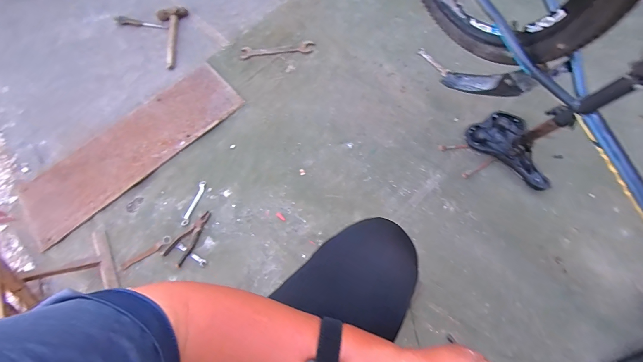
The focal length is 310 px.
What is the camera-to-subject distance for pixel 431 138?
0.908m

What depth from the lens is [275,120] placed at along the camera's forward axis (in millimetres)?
1011

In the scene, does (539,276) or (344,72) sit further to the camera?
(344,72)

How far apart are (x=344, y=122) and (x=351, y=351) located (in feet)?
2.491

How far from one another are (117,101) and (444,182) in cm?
115.1

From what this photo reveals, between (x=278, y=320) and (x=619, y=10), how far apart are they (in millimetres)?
587

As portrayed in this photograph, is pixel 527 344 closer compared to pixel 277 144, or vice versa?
pixel 527 344

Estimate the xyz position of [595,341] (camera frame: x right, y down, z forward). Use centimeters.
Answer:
(59.7, 35.0, 66.7)

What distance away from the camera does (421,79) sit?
3.213 feet

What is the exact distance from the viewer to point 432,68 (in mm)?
993

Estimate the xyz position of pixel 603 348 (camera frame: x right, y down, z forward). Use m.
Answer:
(0.609, 0.361, 0.661)

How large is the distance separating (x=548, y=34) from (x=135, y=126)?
1.145 meters

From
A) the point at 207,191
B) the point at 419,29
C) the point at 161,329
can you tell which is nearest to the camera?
the point at 161,329

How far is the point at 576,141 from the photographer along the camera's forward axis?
0.849 metres

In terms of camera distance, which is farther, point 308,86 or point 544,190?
point 308,86

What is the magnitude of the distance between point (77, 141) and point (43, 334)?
1.180 m

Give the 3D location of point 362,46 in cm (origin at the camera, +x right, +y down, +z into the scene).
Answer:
(14.2, -46.8, 106.9)

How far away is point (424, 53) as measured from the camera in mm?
1007

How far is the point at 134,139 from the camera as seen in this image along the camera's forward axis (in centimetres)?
102.2

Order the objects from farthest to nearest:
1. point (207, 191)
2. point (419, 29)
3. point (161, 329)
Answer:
1. point (419, 29)
2. point (207, 191)
3. point (161, 329)

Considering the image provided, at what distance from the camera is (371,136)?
3.051ft

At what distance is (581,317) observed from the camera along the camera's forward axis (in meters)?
0.688

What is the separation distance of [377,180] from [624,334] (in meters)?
0.632
